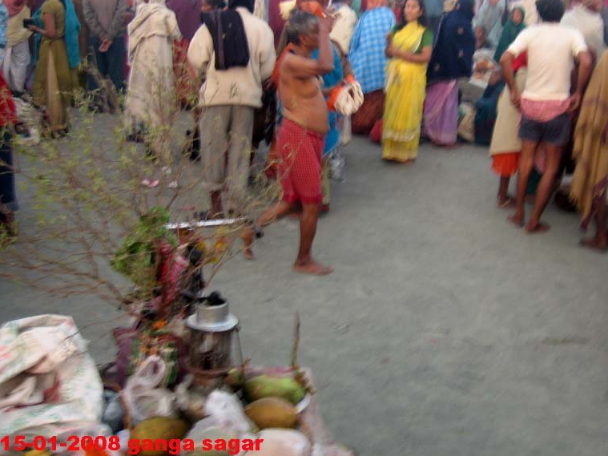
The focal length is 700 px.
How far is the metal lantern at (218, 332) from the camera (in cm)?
243.6
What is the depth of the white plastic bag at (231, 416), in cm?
225.0
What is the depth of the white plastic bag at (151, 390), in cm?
231.1
